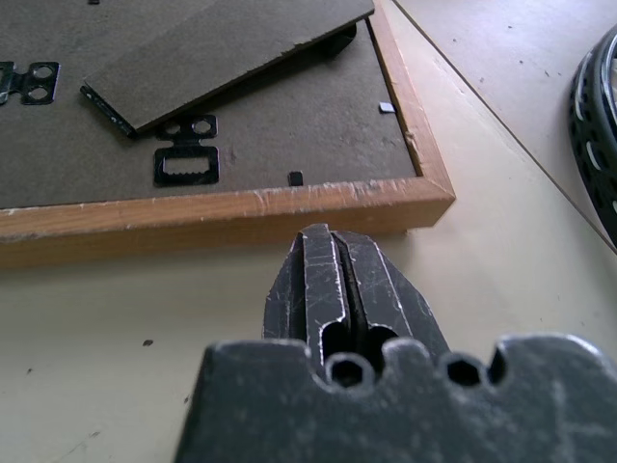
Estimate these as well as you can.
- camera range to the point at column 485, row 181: 17.2 cm
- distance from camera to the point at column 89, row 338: 12.2 cm
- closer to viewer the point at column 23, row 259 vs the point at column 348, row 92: the point at column 23, row 259
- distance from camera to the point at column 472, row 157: 17.9 cm
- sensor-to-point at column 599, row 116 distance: 17.8 cm
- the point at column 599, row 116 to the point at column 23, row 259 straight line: 24.7 cm
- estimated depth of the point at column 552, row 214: 16.7 cm
